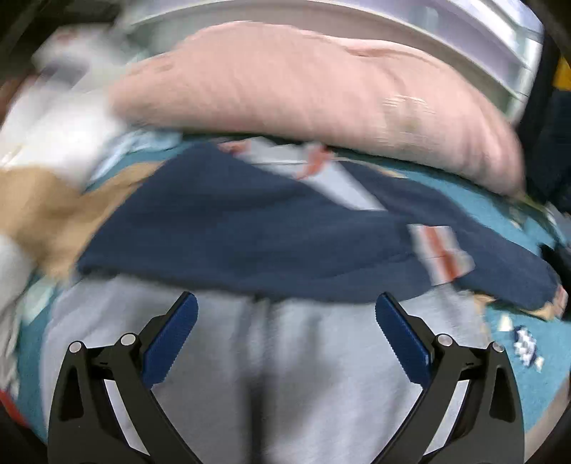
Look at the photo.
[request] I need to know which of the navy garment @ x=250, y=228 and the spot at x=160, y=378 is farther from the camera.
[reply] The navy garment @ x=250, y=228, by depth.
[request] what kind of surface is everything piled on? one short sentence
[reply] it's all piled on a teal surface with some pale patterned bits.
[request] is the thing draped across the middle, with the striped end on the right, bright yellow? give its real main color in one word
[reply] navy
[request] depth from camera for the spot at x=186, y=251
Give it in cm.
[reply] That's 19.0 cm.
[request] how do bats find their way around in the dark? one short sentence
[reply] many bats make high-pitched calls and listen for the echoes.
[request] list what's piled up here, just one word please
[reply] clothes
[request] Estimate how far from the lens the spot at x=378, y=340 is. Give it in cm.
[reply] The depth is 15.2 cm.
